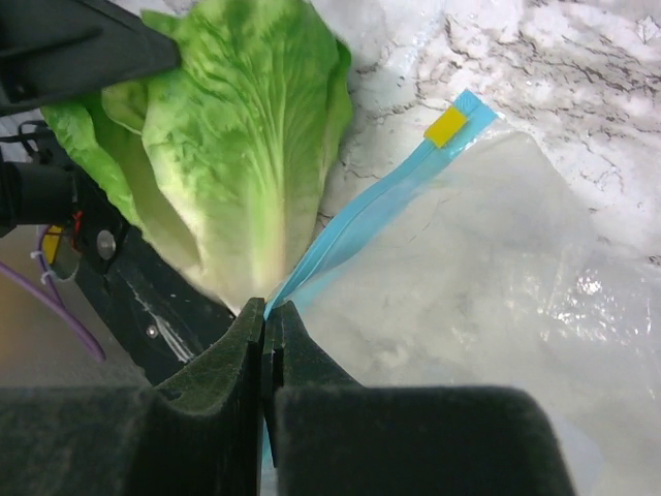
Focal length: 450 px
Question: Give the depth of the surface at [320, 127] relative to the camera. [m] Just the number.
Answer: 0.243

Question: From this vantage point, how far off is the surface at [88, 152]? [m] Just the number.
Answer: 0.219

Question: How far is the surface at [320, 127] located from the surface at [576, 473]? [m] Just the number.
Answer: 0.220

